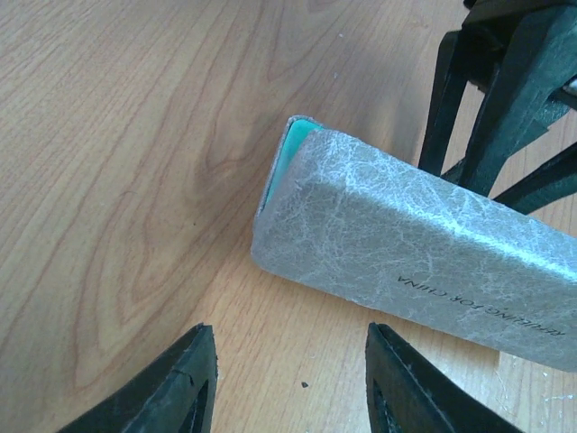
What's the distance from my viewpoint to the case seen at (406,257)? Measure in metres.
~0.102 metres.
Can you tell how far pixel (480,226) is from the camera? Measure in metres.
~0.092 metres.
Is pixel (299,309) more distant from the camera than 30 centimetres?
No.
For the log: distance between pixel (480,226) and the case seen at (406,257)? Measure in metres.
~0.021 metres.
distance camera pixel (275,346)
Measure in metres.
~0.147 metres.
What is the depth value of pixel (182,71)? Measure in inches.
~7.1 inches.
